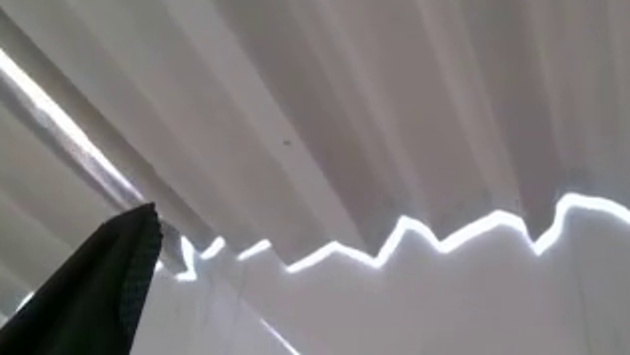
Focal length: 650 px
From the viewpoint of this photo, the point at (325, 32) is 99.3 cm away.
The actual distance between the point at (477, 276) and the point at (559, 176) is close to 23.7 cm.
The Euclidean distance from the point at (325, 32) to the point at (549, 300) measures 60.3 cm.
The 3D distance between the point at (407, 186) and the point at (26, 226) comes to 82.8 cm.
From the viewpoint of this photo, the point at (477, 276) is 120.2 cm away.
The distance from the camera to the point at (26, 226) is 143.0 cm.
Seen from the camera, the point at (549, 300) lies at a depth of 112.0 cm.
